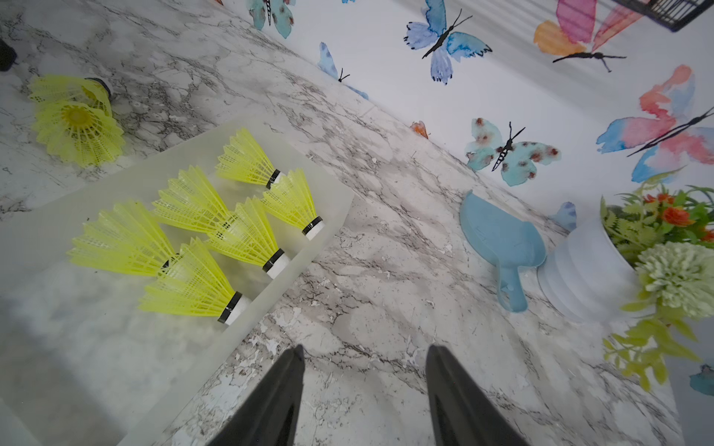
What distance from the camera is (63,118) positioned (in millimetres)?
257

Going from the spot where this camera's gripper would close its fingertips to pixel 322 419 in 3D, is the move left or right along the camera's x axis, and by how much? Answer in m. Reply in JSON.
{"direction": "left", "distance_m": 0.031}

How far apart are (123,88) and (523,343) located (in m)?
0.614

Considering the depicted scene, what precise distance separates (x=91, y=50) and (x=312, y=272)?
0.450 metres

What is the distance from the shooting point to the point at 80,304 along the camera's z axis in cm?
20.6

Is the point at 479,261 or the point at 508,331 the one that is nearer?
the point at 508,331

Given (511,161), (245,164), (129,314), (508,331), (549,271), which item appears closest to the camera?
(129,314)

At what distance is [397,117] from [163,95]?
0.391 metres

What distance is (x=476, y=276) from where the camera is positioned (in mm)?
345

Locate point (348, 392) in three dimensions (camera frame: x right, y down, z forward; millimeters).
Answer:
(-10, 145, 228)

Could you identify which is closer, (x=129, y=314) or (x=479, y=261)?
(x=129, y=314)

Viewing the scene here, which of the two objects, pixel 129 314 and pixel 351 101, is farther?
pixel 351 101

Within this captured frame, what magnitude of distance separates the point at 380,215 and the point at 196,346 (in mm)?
246

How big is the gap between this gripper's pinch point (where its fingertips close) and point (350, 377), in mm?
164

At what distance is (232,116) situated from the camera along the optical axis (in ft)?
1.227

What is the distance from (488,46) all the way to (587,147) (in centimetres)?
21.2

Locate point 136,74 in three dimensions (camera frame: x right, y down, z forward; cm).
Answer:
(-32.5, -20.0, 36.3)

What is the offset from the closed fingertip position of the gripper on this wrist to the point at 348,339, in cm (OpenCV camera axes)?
(-1.1, 6.0, 15.7)

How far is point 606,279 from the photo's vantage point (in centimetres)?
28.7

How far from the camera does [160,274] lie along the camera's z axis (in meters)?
0.190

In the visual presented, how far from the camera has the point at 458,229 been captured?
38.4 cm

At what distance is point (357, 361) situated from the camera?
244mm

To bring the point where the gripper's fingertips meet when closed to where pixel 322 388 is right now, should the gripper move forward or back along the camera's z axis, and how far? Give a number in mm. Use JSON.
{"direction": "forward", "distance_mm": 128}

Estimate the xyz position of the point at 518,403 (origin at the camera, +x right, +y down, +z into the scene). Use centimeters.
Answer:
(17.1, 18.2, 26.6)

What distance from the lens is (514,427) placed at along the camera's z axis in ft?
0.828

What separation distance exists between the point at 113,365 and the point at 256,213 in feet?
0.495

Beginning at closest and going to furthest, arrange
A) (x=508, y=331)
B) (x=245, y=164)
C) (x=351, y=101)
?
(x=245, y=164) < (x=508, y=331) < (x=351, y=101)
